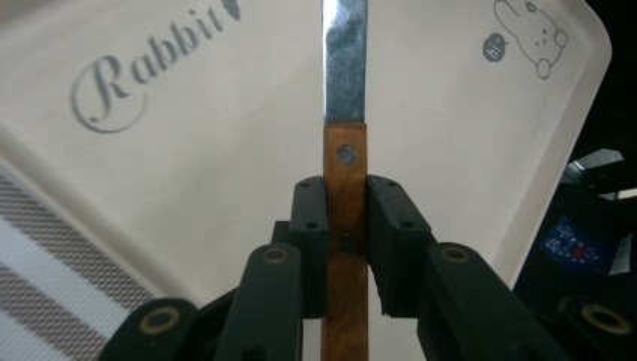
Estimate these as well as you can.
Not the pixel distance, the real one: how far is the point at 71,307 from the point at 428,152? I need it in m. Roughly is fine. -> 0.19 meters
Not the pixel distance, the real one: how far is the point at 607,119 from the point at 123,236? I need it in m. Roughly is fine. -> 0.47 meters
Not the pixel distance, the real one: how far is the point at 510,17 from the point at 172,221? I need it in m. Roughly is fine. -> 0.29 meters
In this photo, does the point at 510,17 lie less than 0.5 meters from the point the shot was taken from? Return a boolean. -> true
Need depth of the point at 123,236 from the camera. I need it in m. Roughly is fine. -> 0.14 meters
